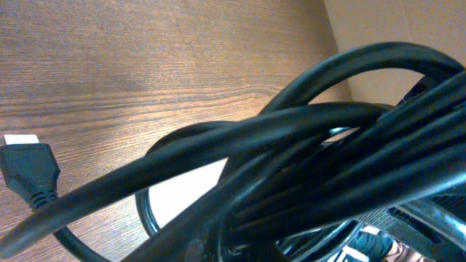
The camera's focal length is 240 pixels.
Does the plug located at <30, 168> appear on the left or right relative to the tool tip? My answer: left.
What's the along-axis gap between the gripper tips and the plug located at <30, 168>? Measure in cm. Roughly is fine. About 3 cm, forward only.
